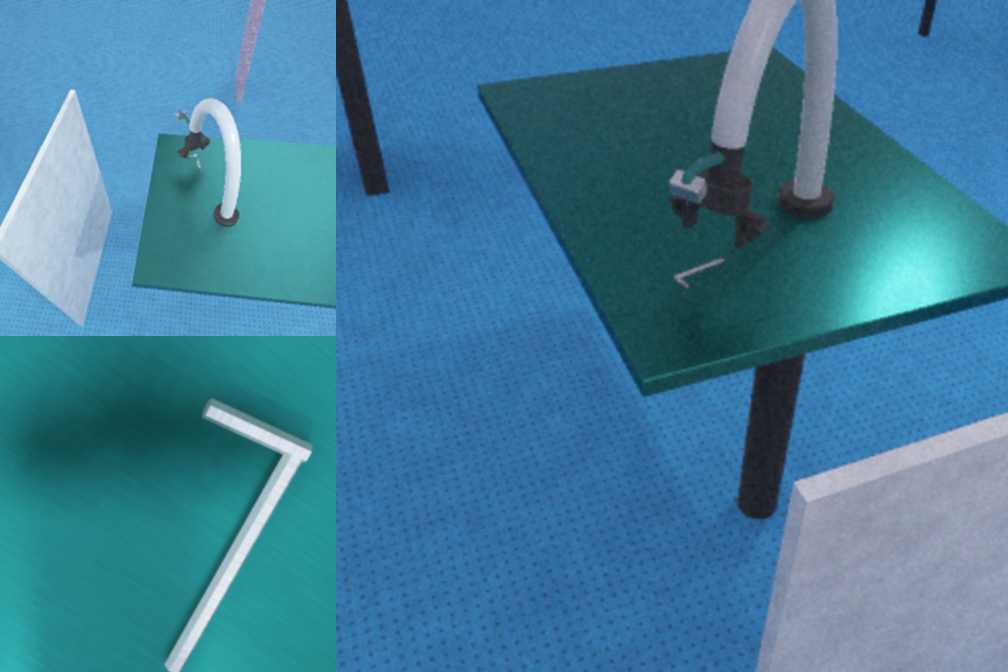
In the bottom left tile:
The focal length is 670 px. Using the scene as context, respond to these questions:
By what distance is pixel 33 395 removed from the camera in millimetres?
182

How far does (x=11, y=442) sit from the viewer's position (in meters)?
0.19

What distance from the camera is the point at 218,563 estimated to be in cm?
20.5

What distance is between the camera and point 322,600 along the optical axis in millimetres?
211

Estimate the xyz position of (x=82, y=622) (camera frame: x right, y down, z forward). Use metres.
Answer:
(-0.027, 0.038, 0.211)

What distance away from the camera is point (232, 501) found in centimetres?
19.7

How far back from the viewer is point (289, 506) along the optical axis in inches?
7.81

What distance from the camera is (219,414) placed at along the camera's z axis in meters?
0.18

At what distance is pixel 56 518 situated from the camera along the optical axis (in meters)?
0.20

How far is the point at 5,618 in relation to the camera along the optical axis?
0.21 metres
